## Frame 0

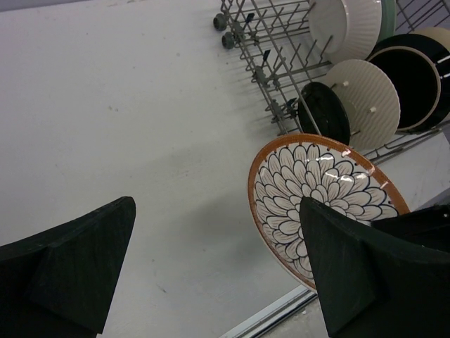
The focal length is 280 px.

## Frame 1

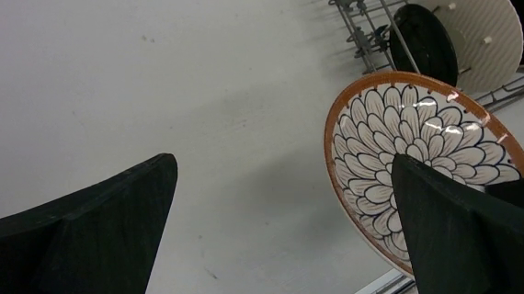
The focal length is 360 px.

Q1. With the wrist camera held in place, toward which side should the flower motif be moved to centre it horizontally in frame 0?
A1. left

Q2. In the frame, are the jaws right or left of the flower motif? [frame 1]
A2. left

